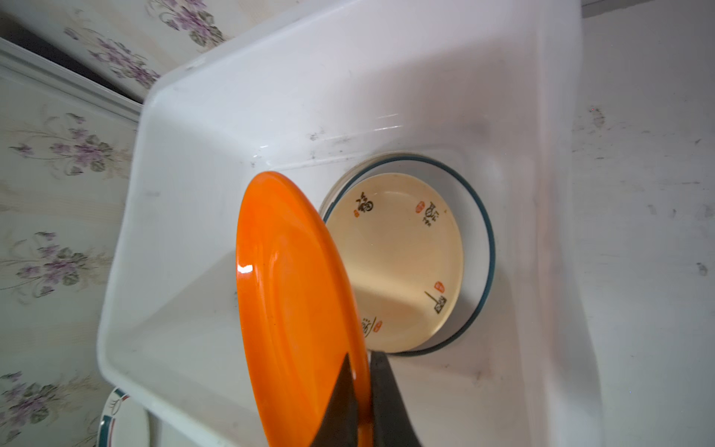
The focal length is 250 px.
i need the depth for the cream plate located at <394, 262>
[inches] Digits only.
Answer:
9.3
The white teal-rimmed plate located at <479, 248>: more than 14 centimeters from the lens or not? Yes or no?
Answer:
yes
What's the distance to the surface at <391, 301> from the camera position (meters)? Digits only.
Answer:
0.232
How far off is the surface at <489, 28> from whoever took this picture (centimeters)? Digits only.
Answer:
18.0
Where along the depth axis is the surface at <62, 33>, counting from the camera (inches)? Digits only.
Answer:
17.0
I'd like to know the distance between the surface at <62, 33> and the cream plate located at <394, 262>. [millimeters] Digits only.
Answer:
671
